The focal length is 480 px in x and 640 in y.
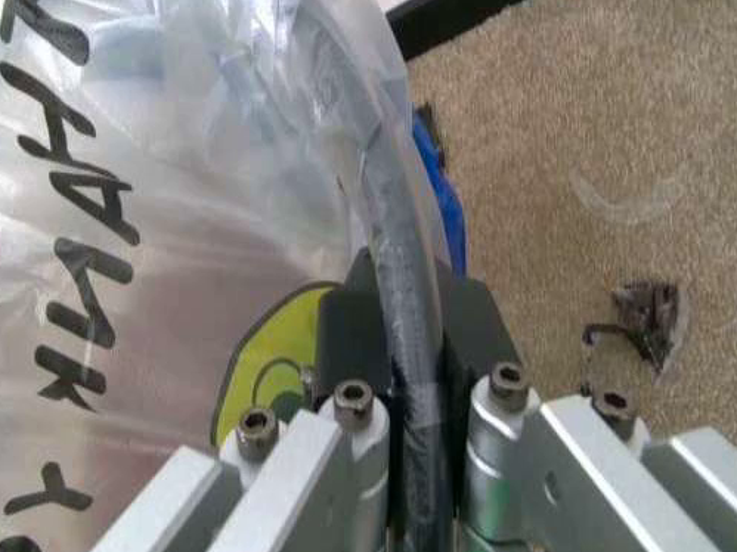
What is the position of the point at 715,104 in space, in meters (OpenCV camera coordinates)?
(0.248, -0.093, 0.356)

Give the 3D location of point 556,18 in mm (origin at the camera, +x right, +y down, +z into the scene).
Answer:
(164, -170, 429)

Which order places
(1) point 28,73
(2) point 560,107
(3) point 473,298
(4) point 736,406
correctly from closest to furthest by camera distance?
(3) point 473,298 → (1) point 28,73 → (4) point 736,406 → (2) point 560,107

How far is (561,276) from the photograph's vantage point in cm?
37.5

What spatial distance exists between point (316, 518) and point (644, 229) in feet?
1.170

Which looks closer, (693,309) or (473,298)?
(473,298)

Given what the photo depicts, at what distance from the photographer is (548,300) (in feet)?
1.228

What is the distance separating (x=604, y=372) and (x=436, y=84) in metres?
0.249

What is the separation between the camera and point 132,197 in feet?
0.498

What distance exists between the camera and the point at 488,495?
93 mm

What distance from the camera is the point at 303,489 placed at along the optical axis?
70mm

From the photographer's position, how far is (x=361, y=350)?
101mm

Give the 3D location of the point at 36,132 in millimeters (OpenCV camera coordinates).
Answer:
(-107, -35, 147)

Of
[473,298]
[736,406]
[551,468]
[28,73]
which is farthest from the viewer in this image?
[736,406]

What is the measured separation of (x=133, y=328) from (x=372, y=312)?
9.2cm

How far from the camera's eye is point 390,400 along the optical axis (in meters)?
0.094

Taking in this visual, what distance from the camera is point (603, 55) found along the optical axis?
402 mm

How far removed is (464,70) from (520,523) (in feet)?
1.361

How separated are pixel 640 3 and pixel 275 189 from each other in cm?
37.7

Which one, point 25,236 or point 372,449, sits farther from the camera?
point 25,236

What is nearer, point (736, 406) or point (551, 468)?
point (551, 468)

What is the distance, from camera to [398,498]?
9.8cm

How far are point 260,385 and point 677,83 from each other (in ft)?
1.207
